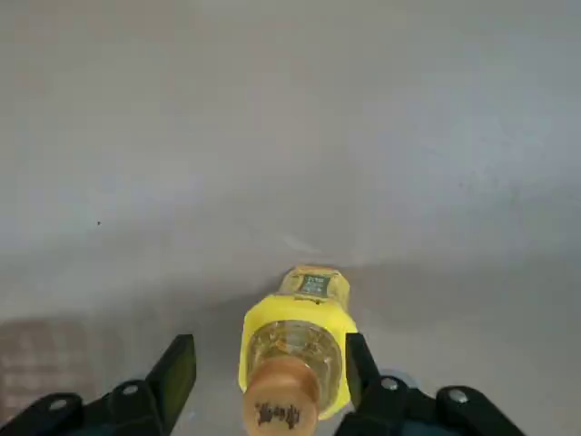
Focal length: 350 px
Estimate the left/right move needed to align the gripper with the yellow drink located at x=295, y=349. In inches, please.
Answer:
0.4in to the right
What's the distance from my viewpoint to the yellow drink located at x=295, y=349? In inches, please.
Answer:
6.2in
